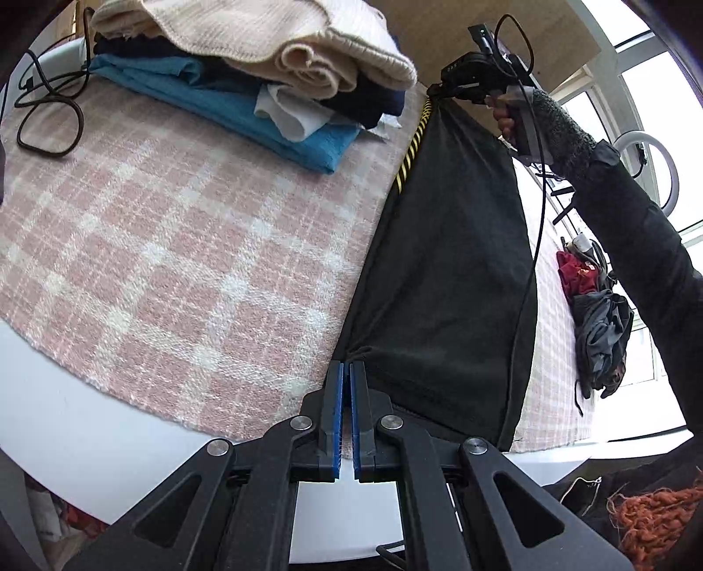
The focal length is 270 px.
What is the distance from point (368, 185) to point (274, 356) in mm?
161

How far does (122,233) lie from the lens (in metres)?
0.112

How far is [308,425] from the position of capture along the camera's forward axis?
7.1 centimetres

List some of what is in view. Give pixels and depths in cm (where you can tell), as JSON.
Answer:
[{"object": "black cable", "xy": [48, 114]}, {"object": "pink checked tablecloth", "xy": [176, 246], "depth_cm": 12.9}]

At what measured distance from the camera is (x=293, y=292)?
0.526 ft

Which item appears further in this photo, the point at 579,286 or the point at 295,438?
the point at 579,286

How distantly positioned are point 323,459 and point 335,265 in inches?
5.28

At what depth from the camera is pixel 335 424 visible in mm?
73

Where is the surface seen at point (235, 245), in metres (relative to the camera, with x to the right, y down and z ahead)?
(-0.068, -0.031, 0.152)

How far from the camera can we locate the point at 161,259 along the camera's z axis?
12.3 cm

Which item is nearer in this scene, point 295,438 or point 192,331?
point 295,438

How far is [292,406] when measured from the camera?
0.450ft

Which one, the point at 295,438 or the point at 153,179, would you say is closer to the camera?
the point at 295,438

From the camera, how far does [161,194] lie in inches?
5.10

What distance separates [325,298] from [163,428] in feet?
0.401

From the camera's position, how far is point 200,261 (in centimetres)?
13.7

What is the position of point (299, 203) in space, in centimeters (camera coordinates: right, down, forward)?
(-3.4, -6.7, 18.4)

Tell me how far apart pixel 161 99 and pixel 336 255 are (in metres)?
0.199
